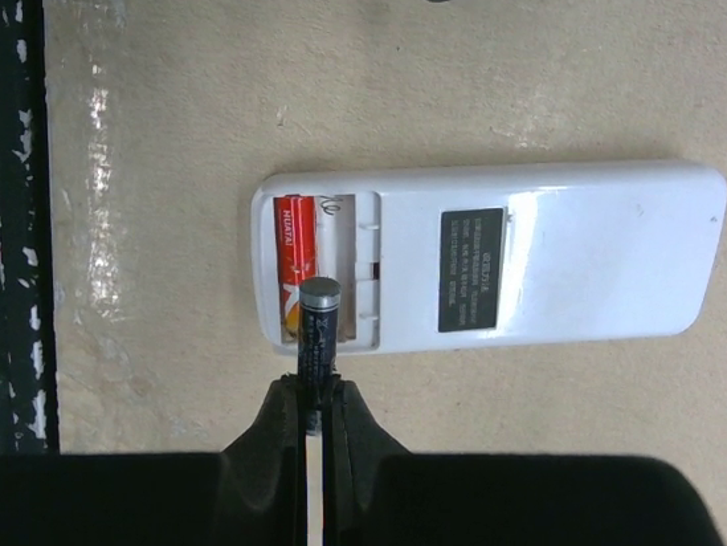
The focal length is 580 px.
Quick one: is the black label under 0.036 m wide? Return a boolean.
True
